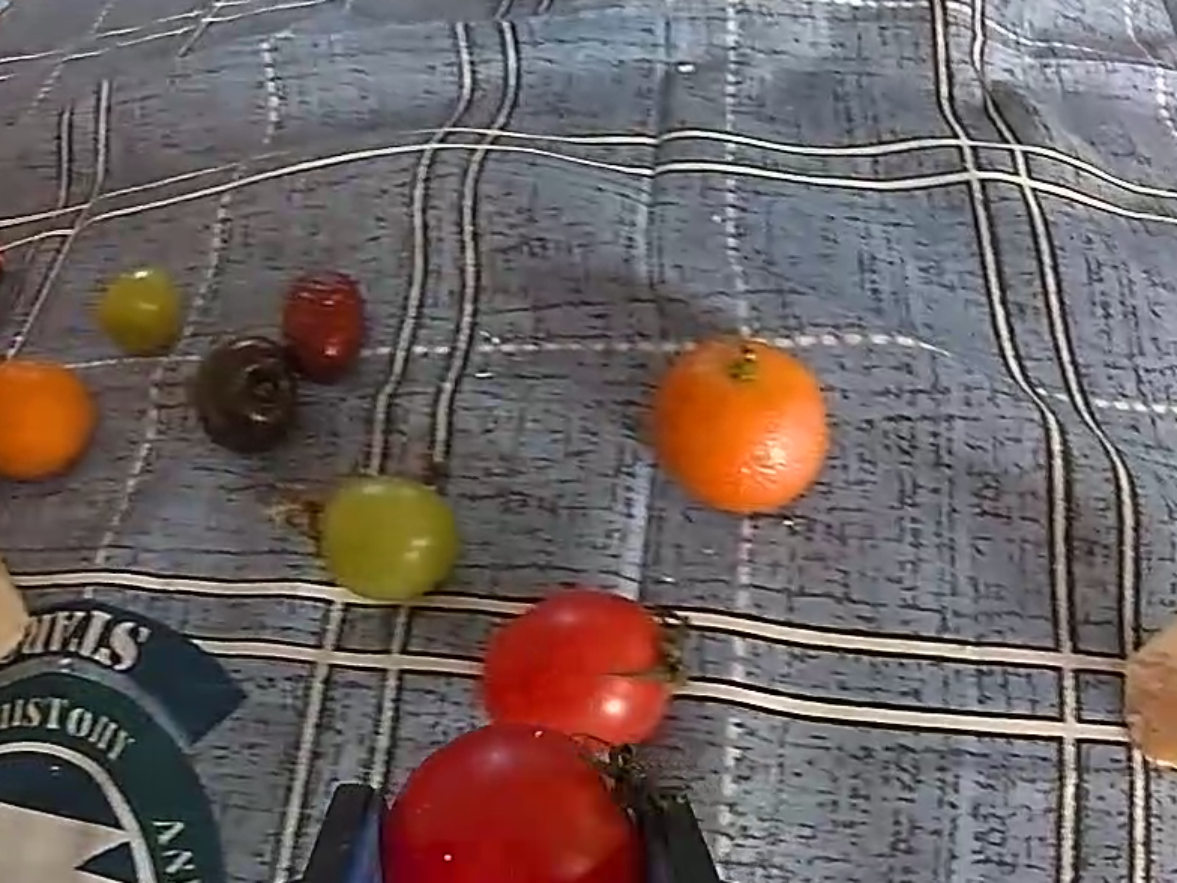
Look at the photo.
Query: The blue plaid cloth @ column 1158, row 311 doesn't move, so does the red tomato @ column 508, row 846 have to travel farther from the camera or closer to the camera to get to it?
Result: Farther
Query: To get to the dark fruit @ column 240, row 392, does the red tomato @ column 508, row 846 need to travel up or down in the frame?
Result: Up
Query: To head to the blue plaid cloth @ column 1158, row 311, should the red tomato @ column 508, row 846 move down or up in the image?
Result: Up
